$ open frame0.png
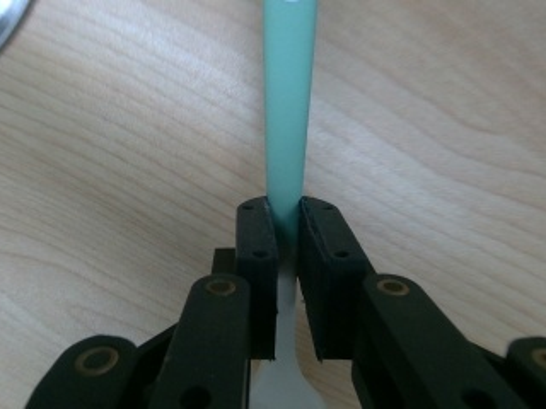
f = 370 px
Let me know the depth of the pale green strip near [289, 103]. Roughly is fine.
approx. 8 centimeters
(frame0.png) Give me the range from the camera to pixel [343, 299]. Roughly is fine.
approx. 8 centimeters
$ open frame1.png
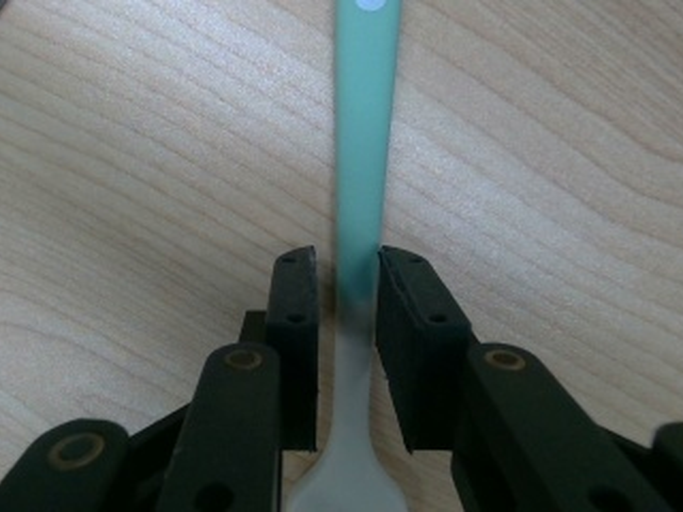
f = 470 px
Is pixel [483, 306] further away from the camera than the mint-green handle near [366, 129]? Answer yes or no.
yes
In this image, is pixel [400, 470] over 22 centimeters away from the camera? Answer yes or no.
no
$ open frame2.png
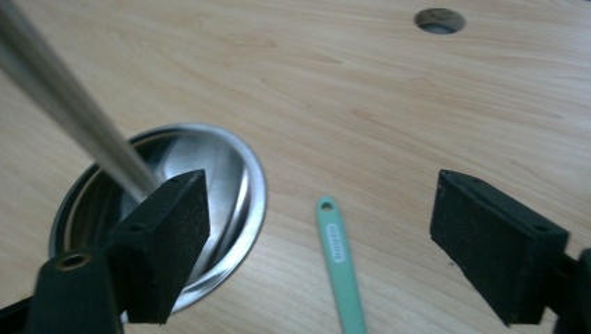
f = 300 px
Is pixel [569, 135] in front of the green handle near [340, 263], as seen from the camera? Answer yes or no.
no
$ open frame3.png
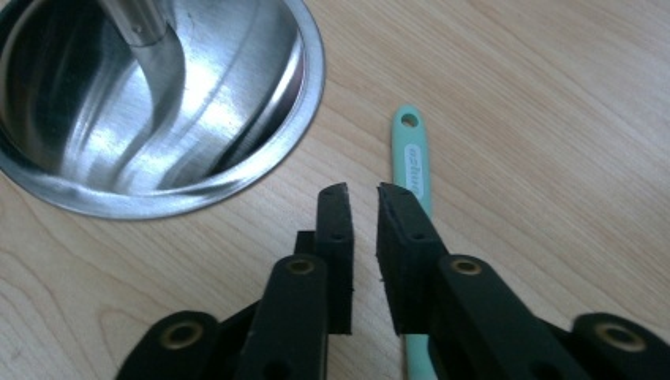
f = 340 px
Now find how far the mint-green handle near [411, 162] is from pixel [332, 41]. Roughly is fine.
approx. 7 centimeters
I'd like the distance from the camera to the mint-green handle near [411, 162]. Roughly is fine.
approx. 14 centimeters
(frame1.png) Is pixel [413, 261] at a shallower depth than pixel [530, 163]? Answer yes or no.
yes
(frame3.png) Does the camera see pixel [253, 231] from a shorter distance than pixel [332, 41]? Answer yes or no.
yes
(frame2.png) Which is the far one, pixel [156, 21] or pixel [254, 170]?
pixel [156, 21]
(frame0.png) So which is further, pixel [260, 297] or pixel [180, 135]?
pixel [180, 135]
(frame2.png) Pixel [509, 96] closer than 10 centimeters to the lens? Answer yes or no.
no
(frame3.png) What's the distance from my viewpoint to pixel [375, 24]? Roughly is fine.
approx. 17 centimeters
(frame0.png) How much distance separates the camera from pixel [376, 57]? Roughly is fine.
approx. 13 centimeters
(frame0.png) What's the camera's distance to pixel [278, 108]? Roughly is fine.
approx. 8 centimeters
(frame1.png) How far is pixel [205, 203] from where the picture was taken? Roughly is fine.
approx. 11 centimeters
